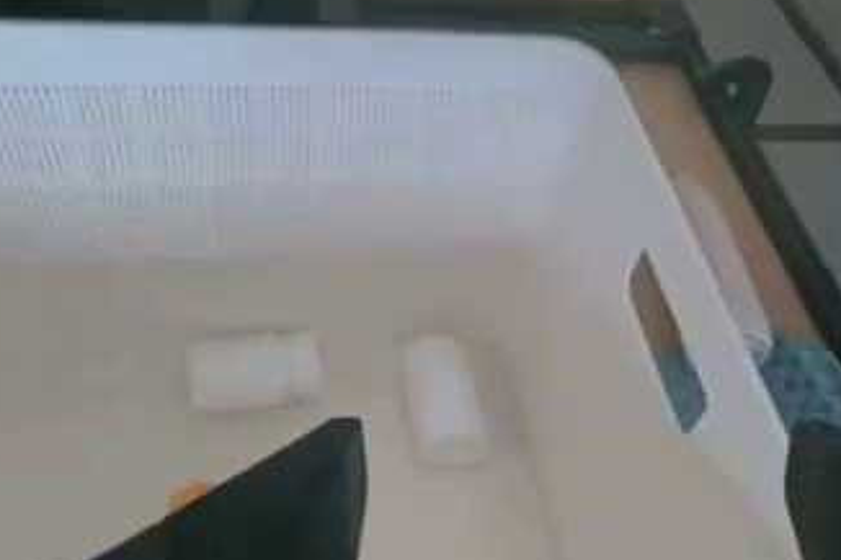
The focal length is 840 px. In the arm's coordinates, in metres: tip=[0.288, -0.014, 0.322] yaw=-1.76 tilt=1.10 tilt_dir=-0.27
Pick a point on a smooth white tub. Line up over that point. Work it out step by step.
Smooth white tub: at (664, 212)
Where the gripper would land: below the picture
Offset right in the picture ~ 0.074 m
Offset up in the picture ~ 0.203 m
Picture right, in the arm's axes = (cos(yaw), sin(yaw)) = (cos(-1.76), sin(-1.76)) = (-0.188, -0.982)
Picture up, in the arm's axes = (-sin(yaw), cos(yaw)) = (0.982, -0.188)
Move = offset right * picture right + offset up * picture up = 0.074 * (-0.188, -0.982) + 0.203 * (0.982, -0.188) = (0.185, -0.111) m
Target = tip + move = (0.288, -0.014) + (0.185, -0.111) = (0.473, -0.125) m
Length of the move = sqrt(0.185**2 + (-0.111)**2) = 0.216 m
Lined up before the move (within 0.02 m)? 0.216 >= 0.02, so no
